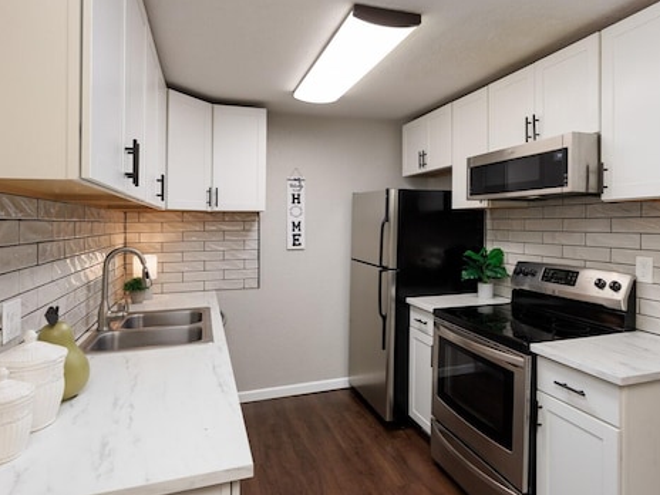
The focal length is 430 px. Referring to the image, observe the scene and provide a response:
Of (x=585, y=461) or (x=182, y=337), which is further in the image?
(x=182, y=337)

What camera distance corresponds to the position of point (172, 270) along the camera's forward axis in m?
3.32

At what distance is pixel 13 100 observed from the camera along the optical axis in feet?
2.88

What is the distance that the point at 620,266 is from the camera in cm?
211

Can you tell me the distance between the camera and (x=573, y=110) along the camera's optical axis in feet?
6.58

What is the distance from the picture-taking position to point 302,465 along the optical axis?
8.45 feet

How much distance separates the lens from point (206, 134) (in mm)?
3038

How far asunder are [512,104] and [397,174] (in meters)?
1.50

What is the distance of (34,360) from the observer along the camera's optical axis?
3.57 ft

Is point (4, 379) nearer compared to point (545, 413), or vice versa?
point (4, 379)

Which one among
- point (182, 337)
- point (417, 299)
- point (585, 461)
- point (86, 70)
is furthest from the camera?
point (417, 299)

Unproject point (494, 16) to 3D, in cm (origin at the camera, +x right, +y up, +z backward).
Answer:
(71, 100, -186)

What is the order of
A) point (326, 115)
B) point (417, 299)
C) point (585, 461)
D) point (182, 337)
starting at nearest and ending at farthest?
point (585, 461) < point (182, 337) < point (417, 299) < point (326, 115)

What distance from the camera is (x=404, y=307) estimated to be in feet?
9.76

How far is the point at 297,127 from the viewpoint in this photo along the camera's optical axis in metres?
3.55

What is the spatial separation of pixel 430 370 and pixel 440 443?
0.42 metres

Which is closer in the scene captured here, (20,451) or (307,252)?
(20,451)

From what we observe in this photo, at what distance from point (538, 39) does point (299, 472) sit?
8.67 ft

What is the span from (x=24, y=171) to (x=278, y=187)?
268cm

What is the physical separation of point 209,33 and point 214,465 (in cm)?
189

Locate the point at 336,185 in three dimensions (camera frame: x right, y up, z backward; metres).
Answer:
(0.06, 0.52, -3.66)

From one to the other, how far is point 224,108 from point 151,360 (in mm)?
1997

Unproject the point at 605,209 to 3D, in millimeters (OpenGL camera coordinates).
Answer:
(1417, 193, -2189)
